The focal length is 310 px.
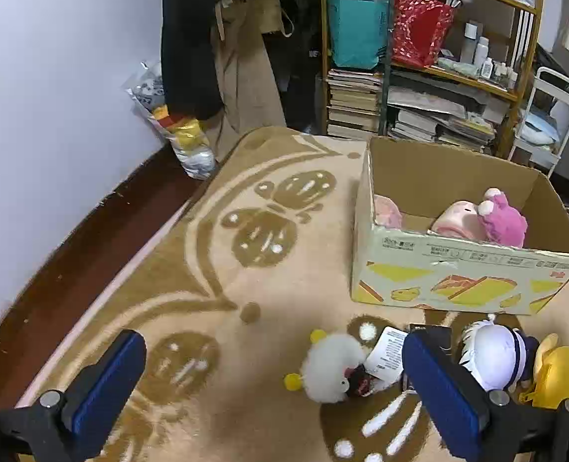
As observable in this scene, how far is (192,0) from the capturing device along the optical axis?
2.215 feet

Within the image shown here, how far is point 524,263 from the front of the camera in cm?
21.0

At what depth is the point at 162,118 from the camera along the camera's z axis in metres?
0.94

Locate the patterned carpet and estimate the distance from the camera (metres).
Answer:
(199,456), 0.206 metres

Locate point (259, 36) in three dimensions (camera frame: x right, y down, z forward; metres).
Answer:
(-0.075, -0.634, 0.850)

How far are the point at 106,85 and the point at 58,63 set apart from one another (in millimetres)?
210

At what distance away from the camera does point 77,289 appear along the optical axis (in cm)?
87.4

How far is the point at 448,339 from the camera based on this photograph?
250mm

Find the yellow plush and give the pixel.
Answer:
(559, 377)

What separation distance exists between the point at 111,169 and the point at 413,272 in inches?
43.27

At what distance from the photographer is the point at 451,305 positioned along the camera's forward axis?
277 mm

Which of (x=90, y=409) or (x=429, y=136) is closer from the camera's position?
(x=90, y=409)

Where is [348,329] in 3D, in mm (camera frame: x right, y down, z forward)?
(62, 96, 283)

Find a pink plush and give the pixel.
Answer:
(505, 226)

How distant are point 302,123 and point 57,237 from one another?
1.03 m

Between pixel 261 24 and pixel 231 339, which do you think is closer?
pixel 231 339

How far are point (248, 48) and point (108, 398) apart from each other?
103.2cm

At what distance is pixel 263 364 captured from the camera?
266mm

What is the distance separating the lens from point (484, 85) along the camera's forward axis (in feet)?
2.48

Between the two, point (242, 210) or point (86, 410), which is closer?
point (86, 410)

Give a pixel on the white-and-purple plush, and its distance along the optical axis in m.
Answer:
(495,361), 0.213 m
